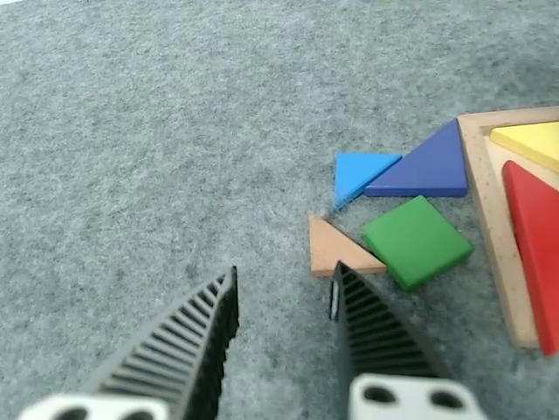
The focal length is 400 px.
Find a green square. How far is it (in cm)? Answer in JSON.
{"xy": [410, 238], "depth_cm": 17.1}
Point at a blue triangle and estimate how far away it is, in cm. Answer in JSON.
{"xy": [431, 171], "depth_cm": 19.3}
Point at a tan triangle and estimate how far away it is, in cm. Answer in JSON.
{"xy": [330, 245], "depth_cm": 17.8}
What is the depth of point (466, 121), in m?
0.207
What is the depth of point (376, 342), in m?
0.099
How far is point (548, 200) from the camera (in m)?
0.173
